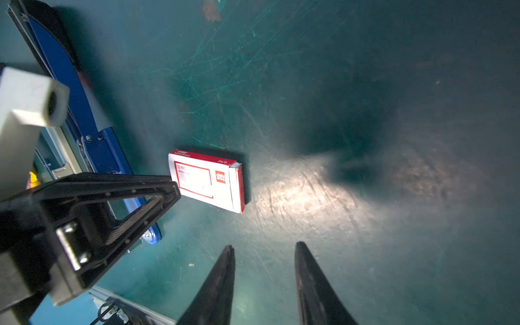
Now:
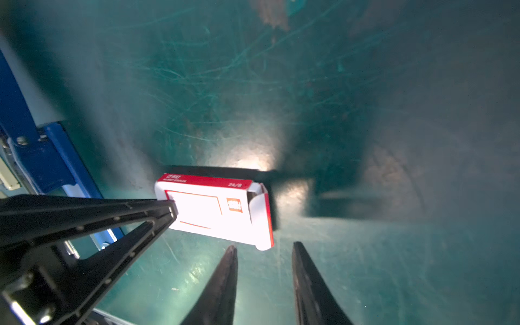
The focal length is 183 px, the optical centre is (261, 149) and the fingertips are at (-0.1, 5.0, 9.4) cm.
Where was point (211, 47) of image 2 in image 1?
[185, 45]
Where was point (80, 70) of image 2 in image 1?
[120, 85]
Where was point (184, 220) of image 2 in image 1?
[186, 188]
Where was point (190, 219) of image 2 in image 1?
[189, 187]
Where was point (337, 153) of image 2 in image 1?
[269, 96]
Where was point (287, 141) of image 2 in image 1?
[236, 97]
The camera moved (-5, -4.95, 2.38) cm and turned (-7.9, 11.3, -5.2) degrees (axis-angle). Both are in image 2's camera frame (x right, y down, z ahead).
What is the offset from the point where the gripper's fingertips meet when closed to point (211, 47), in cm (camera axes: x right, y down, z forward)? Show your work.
Same point in image 1: (185, 45)
Lens distortion: small
Without the rotation = (185, 45) rotated by (7.9, -11.3, 5.2) degrees = (141, -17)
Parallax in x = 141 - 211 = -70 px
Pixels from centre = 141 - 261 = -120 px
Depth = (focal length * move right - pixels from centre * move ahead) / parallax = (183 * (-5) - (-120) * 2.38) / (-70) = (-915 - (-285.6)) / (-70) = -629.4 / (-70) = 9.0 cm
Right of the camera ~ -2.5 cm
Down from the camera ~ -4.7 cm
Offset = (right, down, depth) - fingertips = (-2.5, -4.7, 9.0) - (-0.1, 5.0, 9.4) = (-2.4, -9.7, -0.4) cm
Would closing now pinch that exact spot? no
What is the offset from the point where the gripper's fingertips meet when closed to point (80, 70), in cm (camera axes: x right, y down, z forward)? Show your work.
Same point in image 1: (120, 85)
Lens distortion: small
Without the rotation = (120, 85) rotated by (7.9, -11.3, 5.2) degrees = (46, 19)
Parallax in y = 19 - 70 = -51 px
Pixels from centre = 19 - 149 = -130 px
Depth = (focal length * move down - pixels from centre * move ahead) / parallax = (183 * (-4.95) - (-130) * 2.38) / (-51) = (-905.85 - (-309.4)) / (-51) = -596.45 / (-51) = 11.7 cm
Right of the camera ~ -11.7 cm
Down from the camera ~ -4.7 cm
Offset = (right, down, depth) - fingertips = (-11.7, -4.7, 11.7) - (-0.1, 5.0, 9.4) = (-11.6, -9.7, 2.3) cm
Would closing now pinch that exact spot? no
